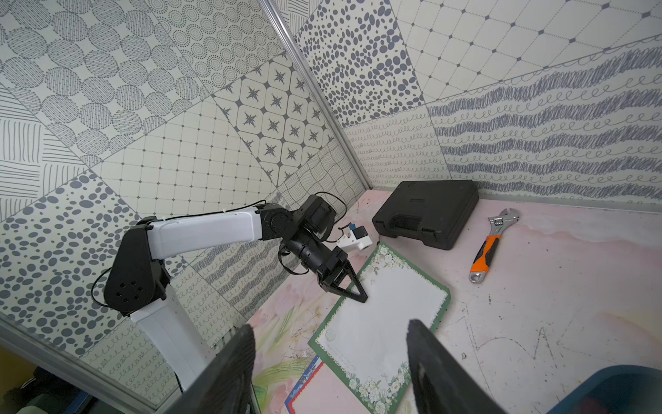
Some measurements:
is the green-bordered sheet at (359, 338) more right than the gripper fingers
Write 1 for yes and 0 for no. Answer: 1
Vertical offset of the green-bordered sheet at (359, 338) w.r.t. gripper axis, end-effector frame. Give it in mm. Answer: 340 millimetres down
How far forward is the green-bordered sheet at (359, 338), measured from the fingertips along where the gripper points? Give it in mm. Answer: 236 millimetres
